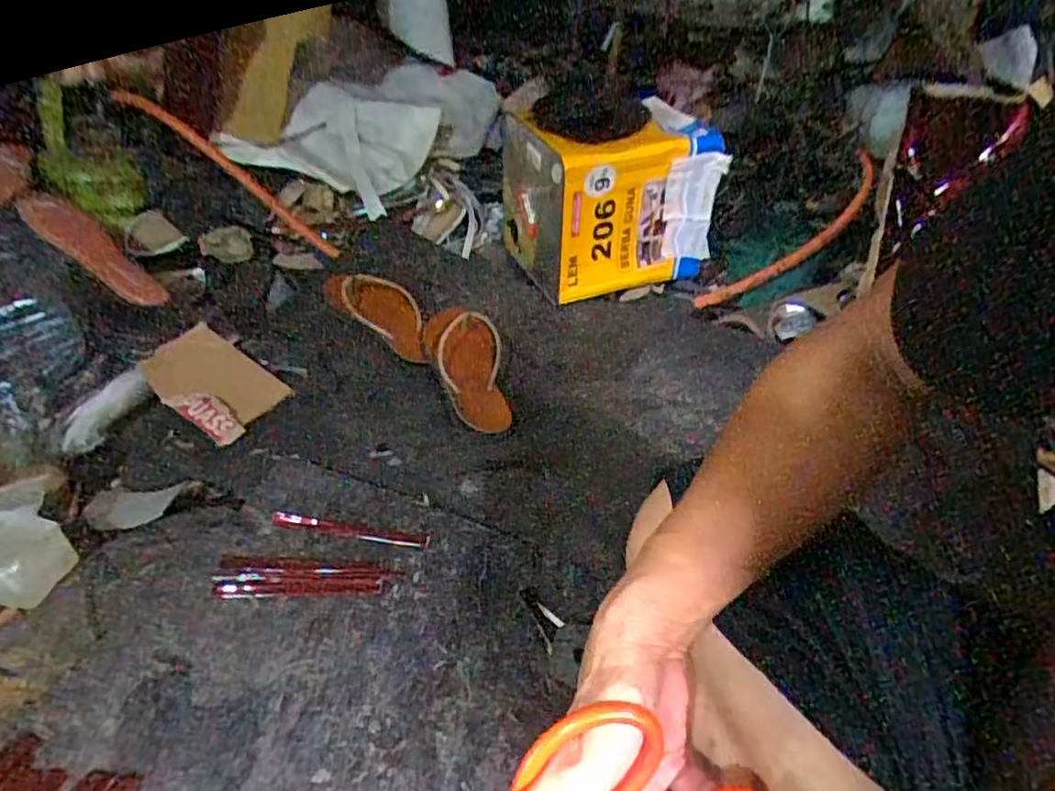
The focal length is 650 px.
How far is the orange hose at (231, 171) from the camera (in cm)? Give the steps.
Edges: (119, 89), (339, 251)
True size ≈ 41.8 cm
Size in pixels = √((339 − 119)² + (251 − 89)²) = 273 px
Depth = focal length × true size ÷ size in pixels = 650 × 41.8 ÷ 273 = 99.5 cm
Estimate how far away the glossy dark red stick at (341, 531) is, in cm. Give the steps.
Edges: (272, 517), (428, 544)
True size ≈ 14.6 cm
Size in pixels = √((428 − 272)² + (544 − 517)²) = 158 px
Depth = focal length × true size ÷ size in pixels = 650 × 14.6 ÷ 158 = 60.1 cm
